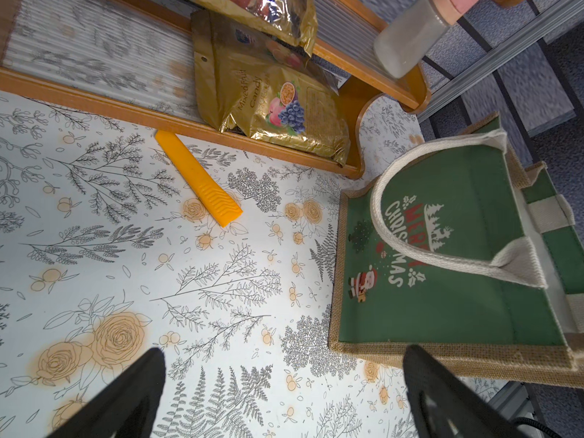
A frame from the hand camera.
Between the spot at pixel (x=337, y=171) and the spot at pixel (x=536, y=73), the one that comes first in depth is the spot at pixel (x=337, y=171).
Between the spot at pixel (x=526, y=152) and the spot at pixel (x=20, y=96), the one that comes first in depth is the spot at pixel (x=20, y=96).
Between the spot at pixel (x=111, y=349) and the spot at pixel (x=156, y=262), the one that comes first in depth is the spot at pixel (x=111, y=349).
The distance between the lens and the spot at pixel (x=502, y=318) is 203 millimeters.
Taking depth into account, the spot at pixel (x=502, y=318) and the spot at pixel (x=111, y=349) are 330 millimeters apart.
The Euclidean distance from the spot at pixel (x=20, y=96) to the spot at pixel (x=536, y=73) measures 965 millimeters.
